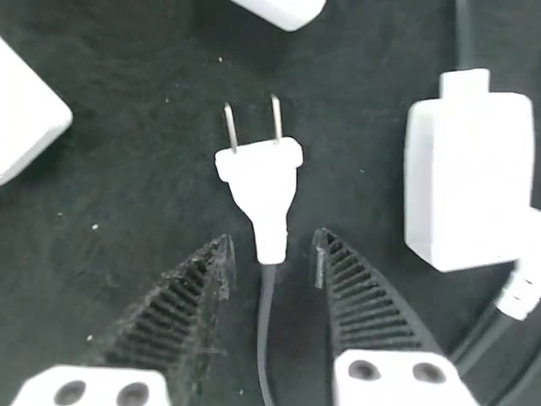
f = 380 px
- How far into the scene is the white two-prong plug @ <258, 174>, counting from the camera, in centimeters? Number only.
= 10.8
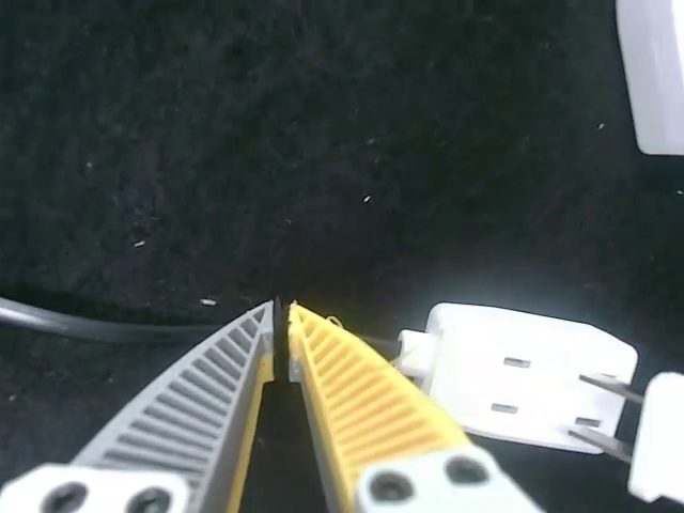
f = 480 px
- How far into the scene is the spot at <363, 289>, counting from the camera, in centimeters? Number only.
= 12.2
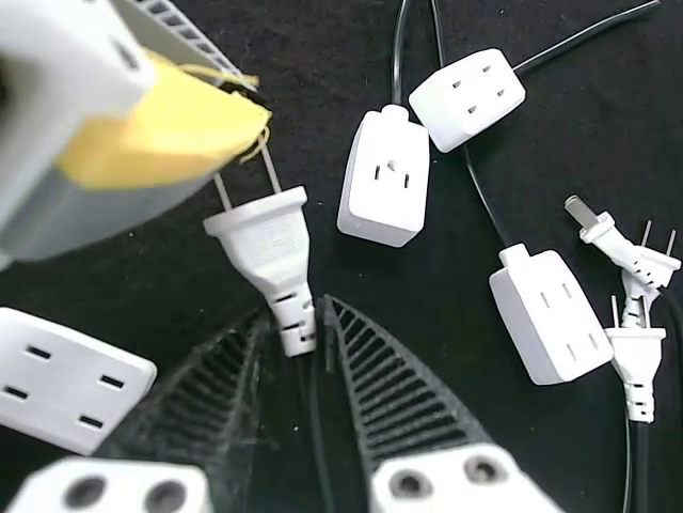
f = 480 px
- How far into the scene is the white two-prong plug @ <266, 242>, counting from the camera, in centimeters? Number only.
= 11.2
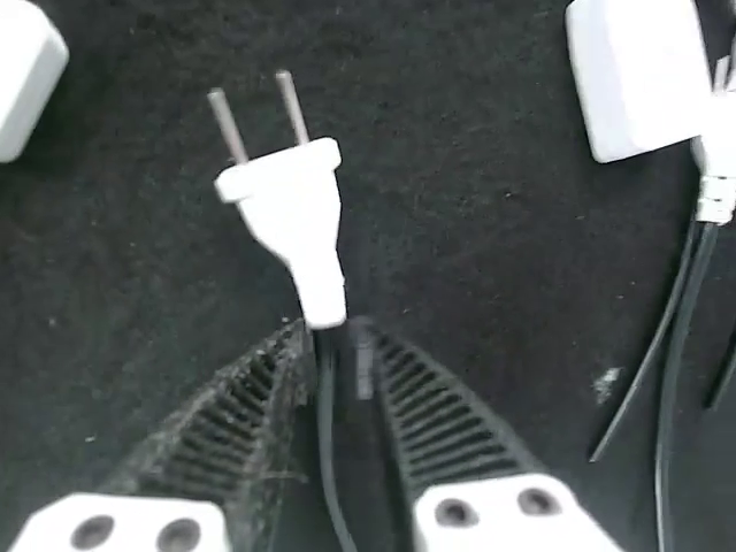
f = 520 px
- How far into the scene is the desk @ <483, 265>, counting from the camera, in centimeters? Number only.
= 15.2
